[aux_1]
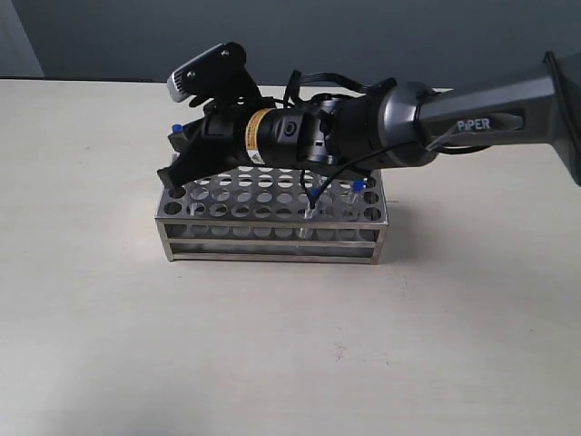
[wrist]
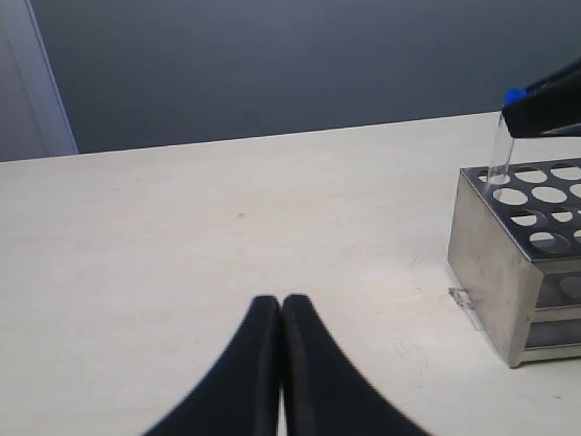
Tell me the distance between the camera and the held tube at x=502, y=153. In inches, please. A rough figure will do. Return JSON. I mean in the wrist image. {"result_in": 14}
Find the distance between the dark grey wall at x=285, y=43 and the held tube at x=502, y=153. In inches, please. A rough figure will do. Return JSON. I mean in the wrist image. {"result_in": 27}
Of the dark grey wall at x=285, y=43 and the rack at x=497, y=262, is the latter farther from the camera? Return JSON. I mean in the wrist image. {"result": false}
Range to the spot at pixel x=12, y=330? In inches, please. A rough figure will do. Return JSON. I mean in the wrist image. {"result_in": 16}
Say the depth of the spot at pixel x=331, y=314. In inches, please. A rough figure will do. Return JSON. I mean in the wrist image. {"result_in": 16}
